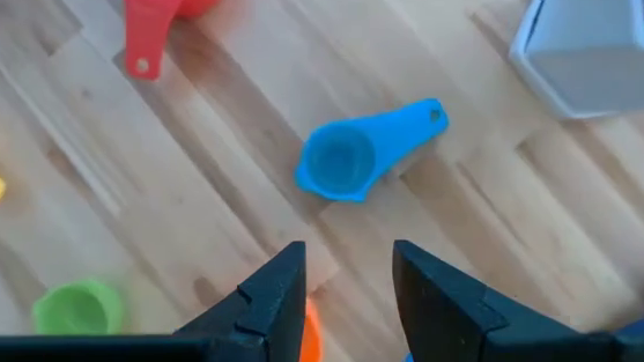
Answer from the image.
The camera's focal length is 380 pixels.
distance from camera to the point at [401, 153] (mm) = 304
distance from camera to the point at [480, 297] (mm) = 70
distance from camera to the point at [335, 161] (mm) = 324
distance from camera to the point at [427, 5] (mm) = 331
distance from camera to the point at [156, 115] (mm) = 339
